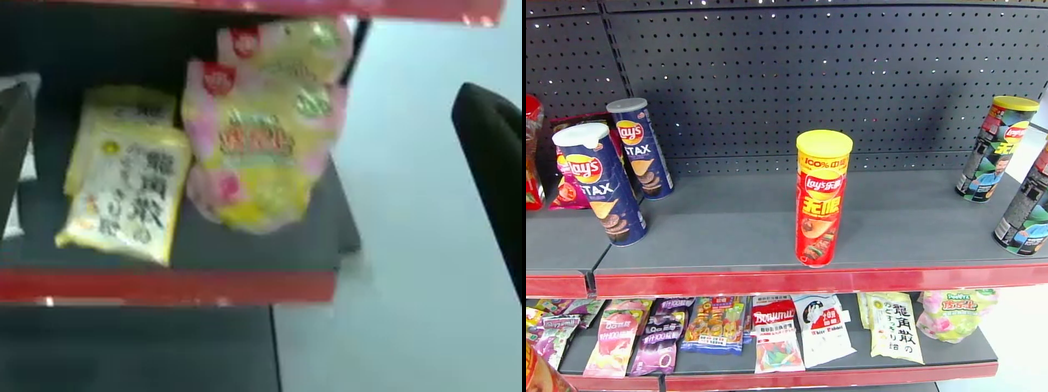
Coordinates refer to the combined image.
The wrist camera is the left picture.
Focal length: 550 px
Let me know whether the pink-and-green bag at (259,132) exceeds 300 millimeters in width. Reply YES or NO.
NO
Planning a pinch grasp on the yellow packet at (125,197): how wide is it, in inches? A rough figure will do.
about 5 inches
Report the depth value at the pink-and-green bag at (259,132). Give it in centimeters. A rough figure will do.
about 59 centimeters
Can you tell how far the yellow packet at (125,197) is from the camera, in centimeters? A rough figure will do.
about 66 centimeters
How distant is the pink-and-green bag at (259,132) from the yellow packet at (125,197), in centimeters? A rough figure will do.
about 18 centimeters
